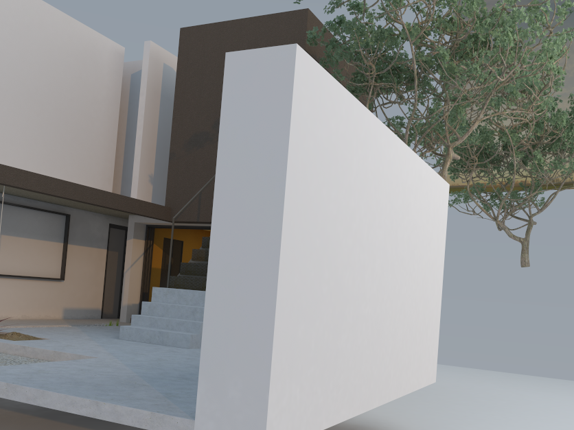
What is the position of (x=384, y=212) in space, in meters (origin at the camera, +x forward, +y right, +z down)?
(5.11, 0.82, -0.02)

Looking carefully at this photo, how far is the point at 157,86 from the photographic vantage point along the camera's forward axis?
42.7ft

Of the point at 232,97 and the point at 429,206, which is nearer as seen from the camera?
the point at 232,97

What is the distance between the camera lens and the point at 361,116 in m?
4.57

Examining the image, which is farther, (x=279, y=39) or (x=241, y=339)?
(x=279, y=39)

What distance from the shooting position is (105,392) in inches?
165

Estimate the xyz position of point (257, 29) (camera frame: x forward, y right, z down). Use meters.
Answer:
(11.29, -0.54, -3.33)

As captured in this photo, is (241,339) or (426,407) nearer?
(241,339)

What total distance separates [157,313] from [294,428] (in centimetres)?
501

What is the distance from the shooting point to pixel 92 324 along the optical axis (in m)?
10.9

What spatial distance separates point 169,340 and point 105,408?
384cm

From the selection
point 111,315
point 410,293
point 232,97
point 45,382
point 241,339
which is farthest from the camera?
point 111,315

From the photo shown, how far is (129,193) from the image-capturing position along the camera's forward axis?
44.6 feet

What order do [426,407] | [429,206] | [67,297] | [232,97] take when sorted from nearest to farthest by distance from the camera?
[232,97]
[429,206]
[426,407]
[67,297]

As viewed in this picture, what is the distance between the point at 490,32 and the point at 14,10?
26.0ft

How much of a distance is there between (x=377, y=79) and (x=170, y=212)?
4.58 m

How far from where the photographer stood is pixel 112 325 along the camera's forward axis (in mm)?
11023

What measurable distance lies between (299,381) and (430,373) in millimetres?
3508

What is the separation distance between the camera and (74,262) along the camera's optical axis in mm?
11998

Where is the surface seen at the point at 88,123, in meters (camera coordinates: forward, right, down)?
(12.37, -3.98, -1.82)

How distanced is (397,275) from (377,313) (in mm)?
604

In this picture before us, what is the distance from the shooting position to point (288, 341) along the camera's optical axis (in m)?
3.56

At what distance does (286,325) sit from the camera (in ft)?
11.6
